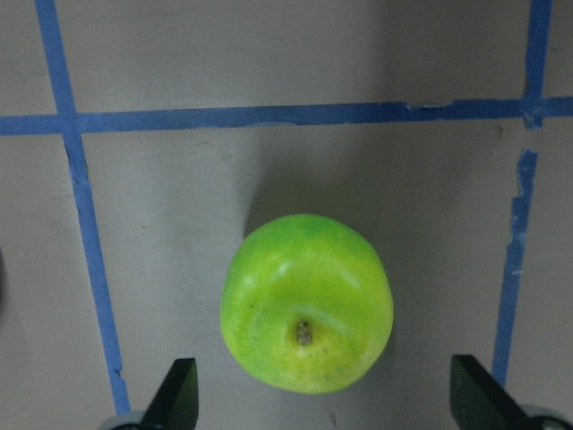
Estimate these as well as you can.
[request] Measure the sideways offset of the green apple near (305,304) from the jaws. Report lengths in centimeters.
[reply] 0.5 cm to the left
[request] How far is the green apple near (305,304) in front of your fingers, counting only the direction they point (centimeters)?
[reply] 1.7 cm
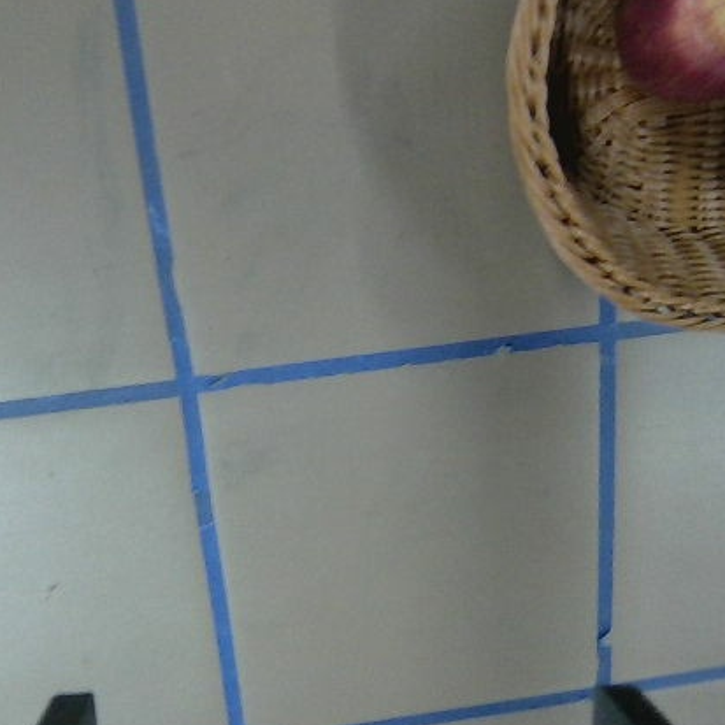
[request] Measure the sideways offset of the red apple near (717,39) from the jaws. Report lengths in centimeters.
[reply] 17.4 cm to the right
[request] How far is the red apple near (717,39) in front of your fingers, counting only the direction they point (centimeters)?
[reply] 21.0 cm
